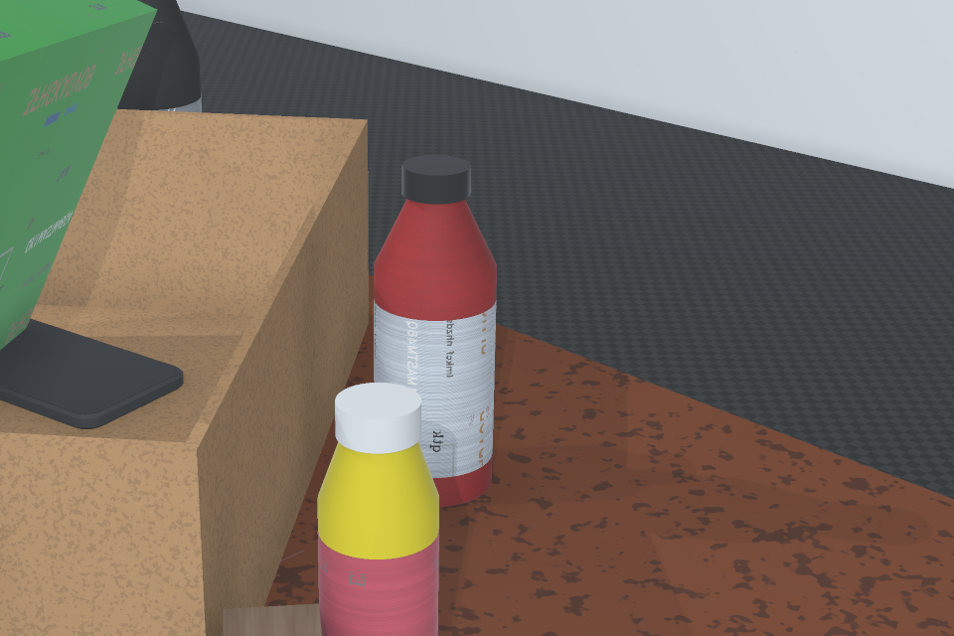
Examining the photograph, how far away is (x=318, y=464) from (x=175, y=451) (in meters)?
0.253

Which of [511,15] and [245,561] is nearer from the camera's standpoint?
[245,561]

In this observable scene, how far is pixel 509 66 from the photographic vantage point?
4692mm

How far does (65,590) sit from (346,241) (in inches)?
12.81

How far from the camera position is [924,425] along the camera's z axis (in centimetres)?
279.0

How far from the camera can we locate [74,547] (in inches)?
23.18

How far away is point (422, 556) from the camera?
60.4cm

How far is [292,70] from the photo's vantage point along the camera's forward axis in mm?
4829

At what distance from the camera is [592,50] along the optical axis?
14.748ft

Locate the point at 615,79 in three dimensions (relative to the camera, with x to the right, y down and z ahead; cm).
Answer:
(36.0, -62.1, 447.4)

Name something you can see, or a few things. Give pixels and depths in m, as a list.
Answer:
- bottle (378,519): 0.591 m

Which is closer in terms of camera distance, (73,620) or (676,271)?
(73,620)

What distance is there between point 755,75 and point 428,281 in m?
3.572

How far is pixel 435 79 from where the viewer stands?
475.8 centimetres

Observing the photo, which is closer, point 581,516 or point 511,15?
point 581,516

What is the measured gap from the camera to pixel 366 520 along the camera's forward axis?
592mm

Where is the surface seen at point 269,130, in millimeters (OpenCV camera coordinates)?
(-113, -102, 941)

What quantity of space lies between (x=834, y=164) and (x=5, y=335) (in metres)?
3.413
